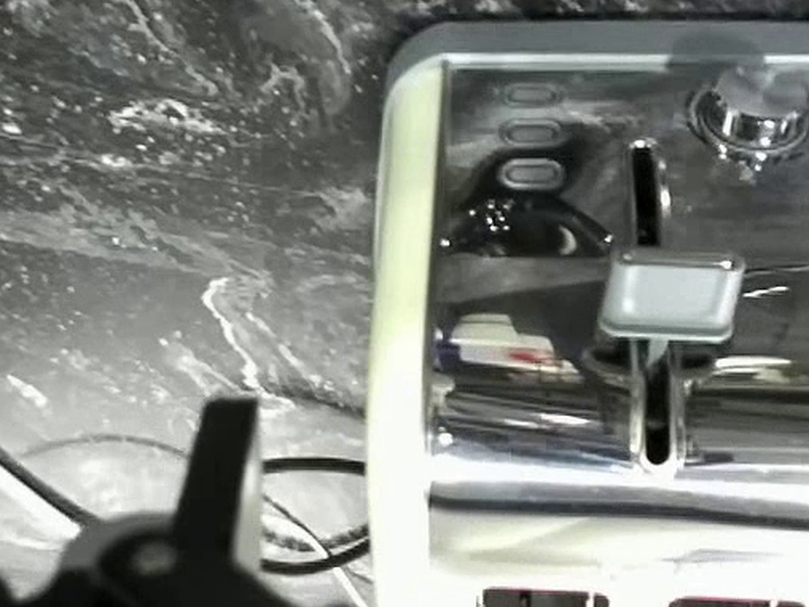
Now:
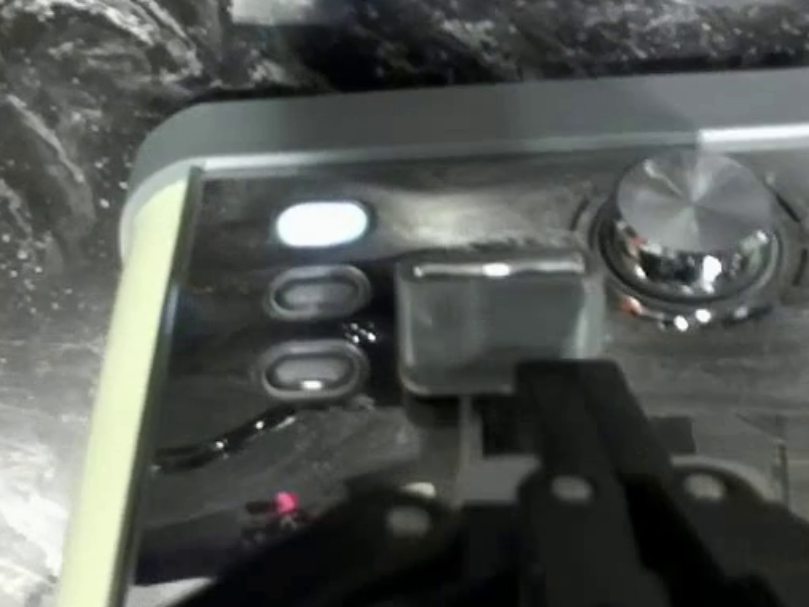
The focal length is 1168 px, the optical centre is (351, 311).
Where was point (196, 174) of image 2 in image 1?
[446, 64]
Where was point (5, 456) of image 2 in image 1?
[237, 278]
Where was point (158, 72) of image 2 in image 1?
[416, 1]
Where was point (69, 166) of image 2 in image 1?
[342, 61]
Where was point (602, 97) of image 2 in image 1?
[702, 33]
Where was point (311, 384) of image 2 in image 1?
[531, 182]
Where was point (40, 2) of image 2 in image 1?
out of view
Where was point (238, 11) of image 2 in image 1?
out of view
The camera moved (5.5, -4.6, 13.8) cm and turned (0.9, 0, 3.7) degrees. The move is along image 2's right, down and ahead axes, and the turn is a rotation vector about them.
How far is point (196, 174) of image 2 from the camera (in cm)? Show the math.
Match in image 1: (446, 64)
Lens distortion: small
With the camera's turn undone = (446, 64) rotated by (-0.9, 0, -3.7) degrees = (430, 78)
Shift in x = 430 - 196 = 234 px
Pixels from centre = 430 - 351 = 79 px
Depth = (focal length * move right - pixels from centre * move ahead) / shift = (1168 * 5.5 - 79 * 13.8) / 234 = (6424 - 1090.2) / 234 = 5333.8 / 234 = 22.8 cm
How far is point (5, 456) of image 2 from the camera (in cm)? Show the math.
Match in image 1: (237, 278)
Lens distortion: small
With the camera's turn undone = (237, 278) rotated by (-0.9, 0, -3.7) degrees = (236, 304)
Shift in x = 236 - 5 = 231 px
Pixels from centre = 236 - 351 = -115 px
Depth = (focal length * move right - pixels from centre * move ahead) / shift = (1168 * 5.5 - (-115) * 13.8) / 231 = (6424 - (-1587)) / 231 = 8011 / 231 = 34.7 cm
